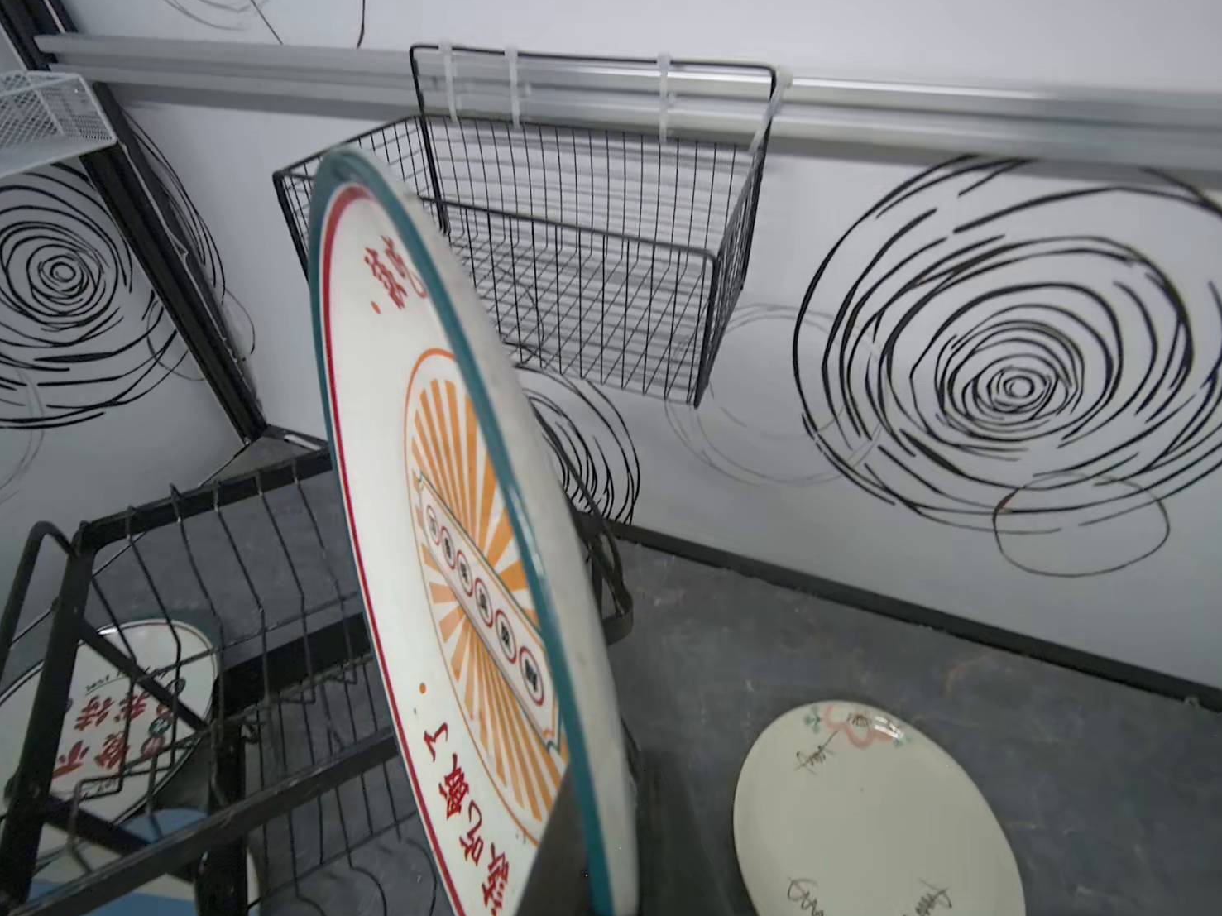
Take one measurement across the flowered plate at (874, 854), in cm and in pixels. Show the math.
Physical span ≈ 19.8 cm
Edges: (734, 832), (1002, 832)
Apparent span = 1002 − 734 = 268 px
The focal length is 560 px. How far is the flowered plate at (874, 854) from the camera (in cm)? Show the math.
Distance = focal length × physical span / apparent span = 560 × 19.8 / 268 = 41.4 cm
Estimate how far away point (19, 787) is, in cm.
22.4
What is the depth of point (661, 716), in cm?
49.4
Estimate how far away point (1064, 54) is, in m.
0.305
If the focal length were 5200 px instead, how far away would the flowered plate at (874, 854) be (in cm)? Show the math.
Distance = focal length × physical span / apparent span = 5200 × 19.8 / 268 = 384.2 cm
